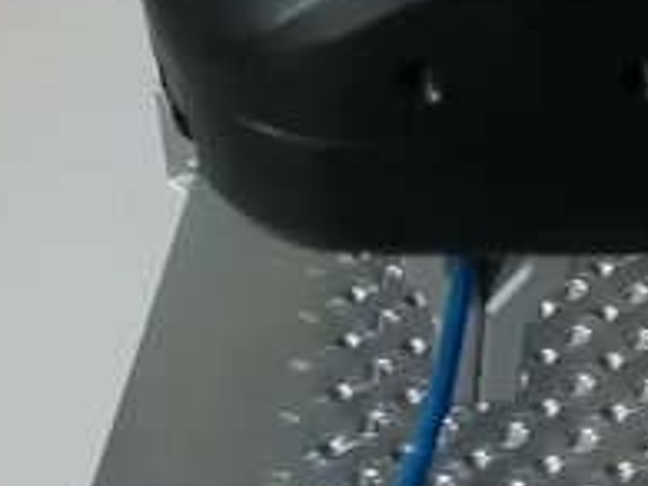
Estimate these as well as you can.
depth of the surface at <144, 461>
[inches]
The photo places the surface at <144, 461> at a depth of 10.9 in.
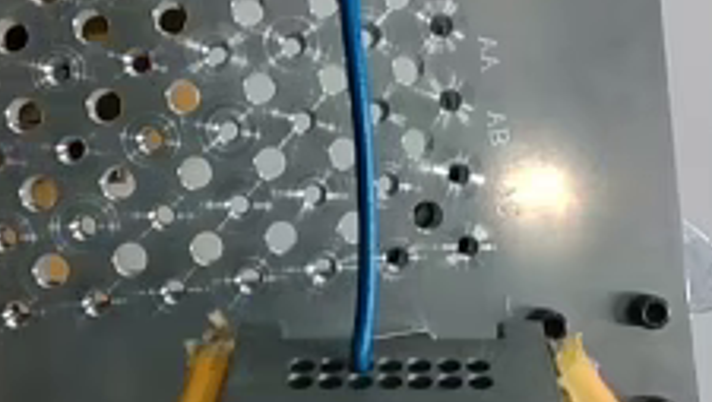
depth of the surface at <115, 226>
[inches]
The photo places the surface at <115, 226> at a depth of 9.8 in.
